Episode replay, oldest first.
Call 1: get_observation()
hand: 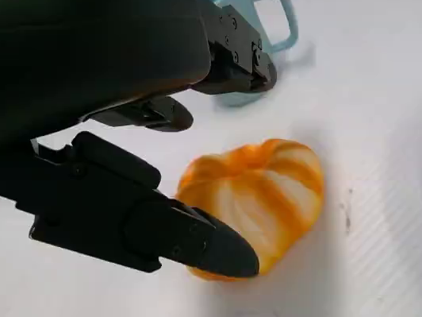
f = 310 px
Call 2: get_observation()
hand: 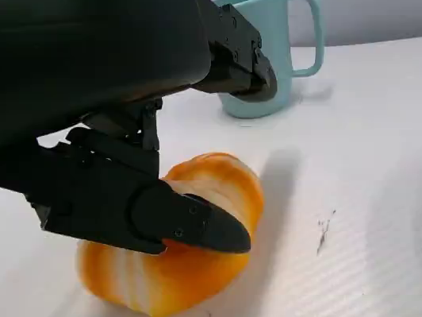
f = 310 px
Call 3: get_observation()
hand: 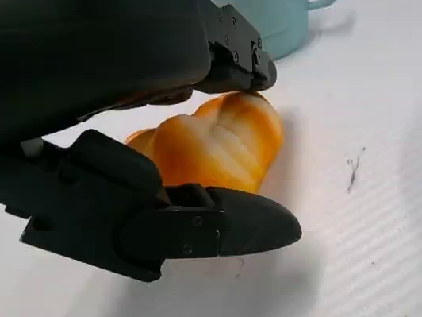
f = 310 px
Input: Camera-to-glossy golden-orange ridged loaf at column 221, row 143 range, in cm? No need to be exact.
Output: 14 cm
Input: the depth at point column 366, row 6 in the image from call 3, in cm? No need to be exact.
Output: 29 cm
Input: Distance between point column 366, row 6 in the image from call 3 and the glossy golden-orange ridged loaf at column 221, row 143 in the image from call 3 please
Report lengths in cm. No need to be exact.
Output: 25 cm
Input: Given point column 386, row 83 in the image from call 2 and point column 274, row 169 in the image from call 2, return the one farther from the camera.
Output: point column 386, row 83 in the image from call 2
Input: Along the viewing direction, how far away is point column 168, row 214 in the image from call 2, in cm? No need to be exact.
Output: 10 cm
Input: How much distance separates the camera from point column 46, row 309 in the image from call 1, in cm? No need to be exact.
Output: 27 cm
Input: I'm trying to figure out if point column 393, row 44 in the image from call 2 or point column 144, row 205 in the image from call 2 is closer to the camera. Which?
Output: point column 144, row 205 in the image from call 2
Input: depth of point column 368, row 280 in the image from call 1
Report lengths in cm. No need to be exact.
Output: 16 cm
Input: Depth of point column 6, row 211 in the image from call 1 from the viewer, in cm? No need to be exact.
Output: 44 cm
